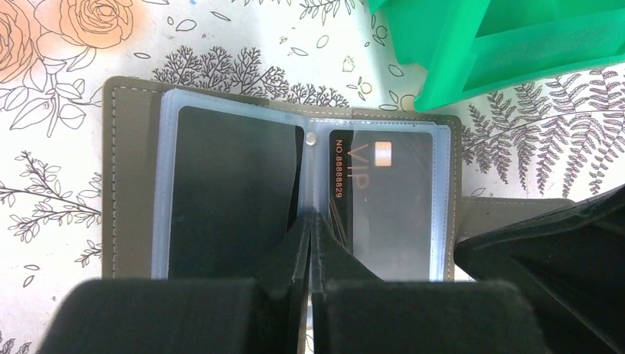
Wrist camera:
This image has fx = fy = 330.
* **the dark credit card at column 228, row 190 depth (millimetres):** 131
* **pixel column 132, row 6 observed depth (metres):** 0.13
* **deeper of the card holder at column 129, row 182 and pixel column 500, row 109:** pixel column 500, row 109
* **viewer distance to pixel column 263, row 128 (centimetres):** 14
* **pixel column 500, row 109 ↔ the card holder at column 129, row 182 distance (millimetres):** 185
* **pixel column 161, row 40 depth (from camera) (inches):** 5
